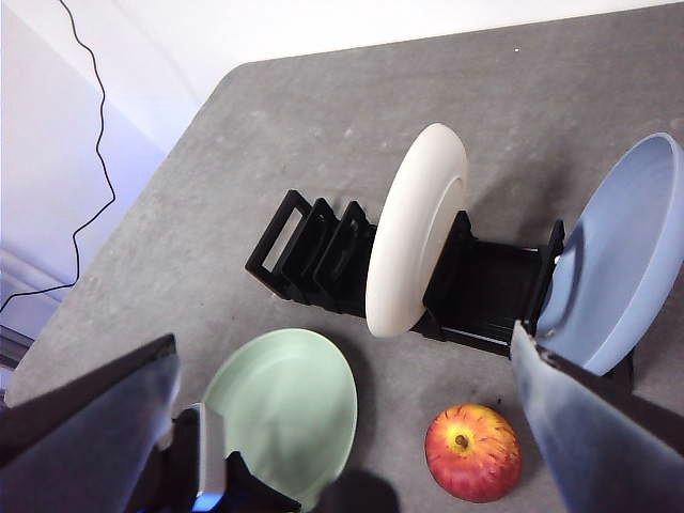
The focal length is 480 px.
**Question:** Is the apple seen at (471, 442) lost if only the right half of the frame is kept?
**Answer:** No

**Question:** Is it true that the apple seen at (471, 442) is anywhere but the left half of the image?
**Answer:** Yes

